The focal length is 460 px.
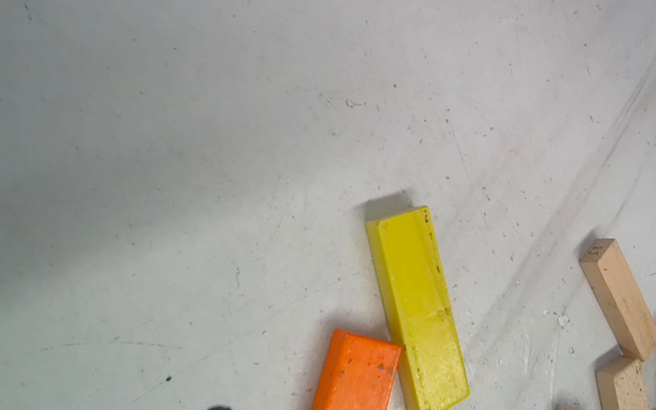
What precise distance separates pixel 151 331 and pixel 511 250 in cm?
17.9

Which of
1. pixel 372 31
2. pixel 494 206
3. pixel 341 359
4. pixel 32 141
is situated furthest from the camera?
pixel 494 206

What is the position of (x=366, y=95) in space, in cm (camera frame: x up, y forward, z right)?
(5.0, 22.6, 2.0)

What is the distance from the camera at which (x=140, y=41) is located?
0.635 feet

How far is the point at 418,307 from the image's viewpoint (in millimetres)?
215

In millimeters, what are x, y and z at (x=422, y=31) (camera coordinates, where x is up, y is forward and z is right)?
(87, 239, 51)

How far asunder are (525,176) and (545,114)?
4.3 cm

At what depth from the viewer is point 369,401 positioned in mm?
205

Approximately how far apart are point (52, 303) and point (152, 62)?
0.086 metres

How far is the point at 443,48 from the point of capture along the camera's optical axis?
0.797 feet

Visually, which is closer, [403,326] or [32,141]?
[32,141]

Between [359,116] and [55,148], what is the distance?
116mm

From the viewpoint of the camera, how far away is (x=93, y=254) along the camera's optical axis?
0.187 metres

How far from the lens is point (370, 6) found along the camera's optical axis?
0.228m

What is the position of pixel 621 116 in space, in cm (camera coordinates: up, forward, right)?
(5.9, 29.5, 21.1)

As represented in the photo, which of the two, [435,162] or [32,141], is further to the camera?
[435,162]

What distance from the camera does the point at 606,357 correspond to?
0.915 feet

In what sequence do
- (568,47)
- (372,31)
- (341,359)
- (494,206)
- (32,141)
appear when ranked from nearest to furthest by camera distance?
(32,141)
(341,359)
(372,31)
(494,206)
(568,47)

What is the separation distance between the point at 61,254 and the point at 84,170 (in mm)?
27

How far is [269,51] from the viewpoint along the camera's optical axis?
0.210 m

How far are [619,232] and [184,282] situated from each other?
269mm

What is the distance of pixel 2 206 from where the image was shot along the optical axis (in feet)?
0.587
